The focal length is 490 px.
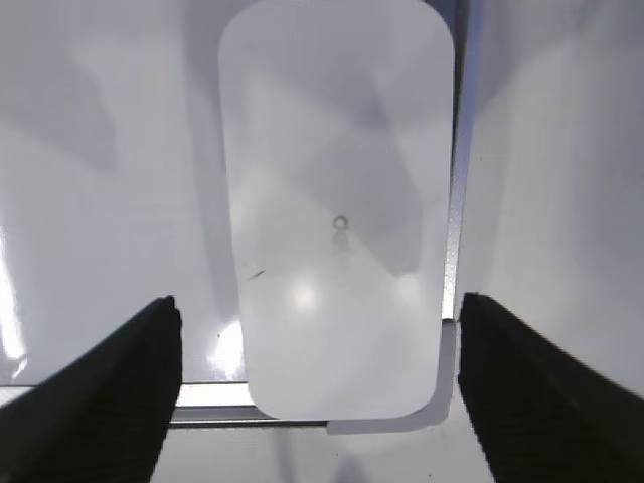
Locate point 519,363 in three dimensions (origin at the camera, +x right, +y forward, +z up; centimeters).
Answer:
(3.5, 8.8, -2.5)

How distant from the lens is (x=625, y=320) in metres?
0.201

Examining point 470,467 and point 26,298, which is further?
point 470,467

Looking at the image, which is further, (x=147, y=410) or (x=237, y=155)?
(x=237, y=155)

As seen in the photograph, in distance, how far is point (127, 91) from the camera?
0.517 ft

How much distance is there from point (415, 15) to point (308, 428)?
16.9 cm

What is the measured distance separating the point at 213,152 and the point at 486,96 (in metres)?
0.094

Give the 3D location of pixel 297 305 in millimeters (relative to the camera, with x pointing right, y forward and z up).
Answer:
(-8, 146, -24)

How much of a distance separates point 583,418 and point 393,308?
7.9 centimetres

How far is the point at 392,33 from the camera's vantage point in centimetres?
12.7

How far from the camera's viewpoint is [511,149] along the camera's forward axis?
0.176 meters

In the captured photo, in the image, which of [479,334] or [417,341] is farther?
[417,341]

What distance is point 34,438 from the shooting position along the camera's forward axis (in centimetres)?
6.6

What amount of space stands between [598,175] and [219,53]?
13.9cm

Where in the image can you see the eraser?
(337,206)

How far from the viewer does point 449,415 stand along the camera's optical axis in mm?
214

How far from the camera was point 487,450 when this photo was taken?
0.104 metres

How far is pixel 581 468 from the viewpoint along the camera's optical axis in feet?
0.224
